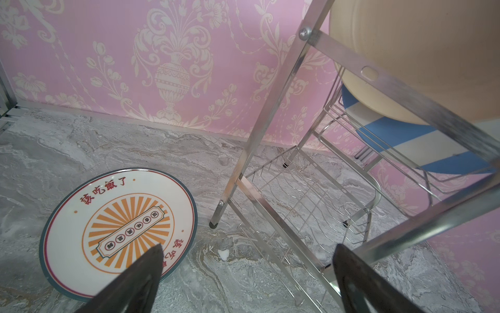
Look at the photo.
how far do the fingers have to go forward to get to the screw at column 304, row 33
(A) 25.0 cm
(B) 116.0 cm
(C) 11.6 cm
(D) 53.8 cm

(C)

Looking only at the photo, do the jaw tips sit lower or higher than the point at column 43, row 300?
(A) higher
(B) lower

(A)

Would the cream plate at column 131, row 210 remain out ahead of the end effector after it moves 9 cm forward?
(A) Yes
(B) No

(A)

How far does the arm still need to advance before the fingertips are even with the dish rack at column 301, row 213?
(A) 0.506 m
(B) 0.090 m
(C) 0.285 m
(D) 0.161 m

(C)

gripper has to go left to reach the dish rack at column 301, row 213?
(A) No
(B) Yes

(A)

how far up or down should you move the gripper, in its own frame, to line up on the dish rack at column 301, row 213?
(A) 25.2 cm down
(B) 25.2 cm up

(A)

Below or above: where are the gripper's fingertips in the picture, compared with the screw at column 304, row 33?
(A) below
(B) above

(A)

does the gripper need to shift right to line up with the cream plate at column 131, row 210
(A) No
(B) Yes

(A)

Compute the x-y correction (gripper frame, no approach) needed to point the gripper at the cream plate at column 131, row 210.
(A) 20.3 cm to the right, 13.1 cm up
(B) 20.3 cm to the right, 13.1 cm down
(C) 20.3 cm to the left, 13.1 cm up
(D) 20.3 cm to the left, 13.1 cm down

(D)

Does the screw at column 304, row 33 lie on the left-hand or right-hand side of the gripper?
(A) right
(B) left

(A)

